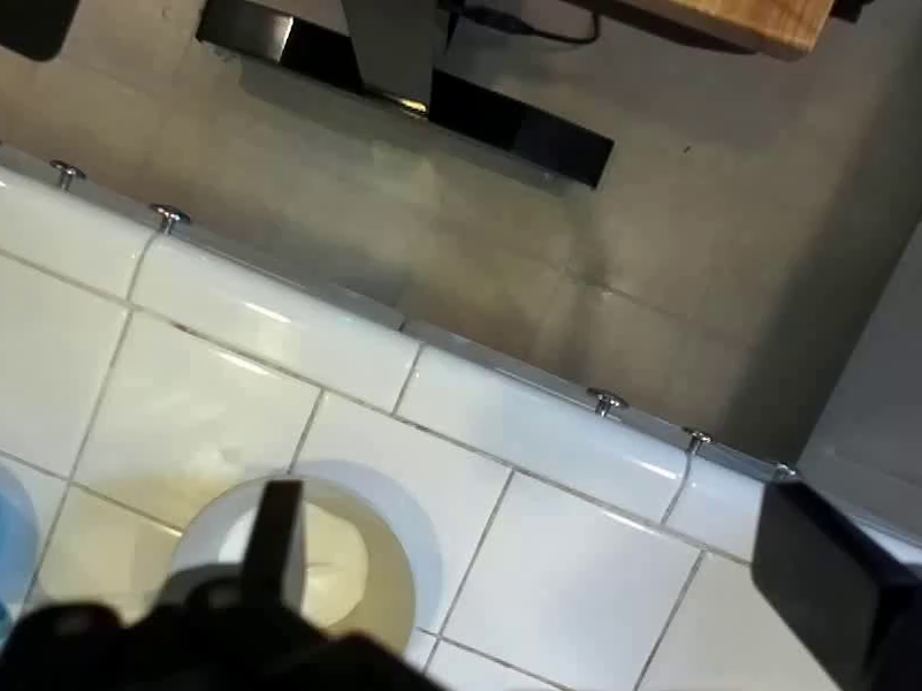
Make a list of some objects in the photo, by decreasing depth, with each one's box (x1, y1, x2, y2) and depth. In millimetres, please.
black metal stand: [197, 0, 614, 188]; 1216 mm
white bowl: [172, 476, 414, 654]; 458 mm

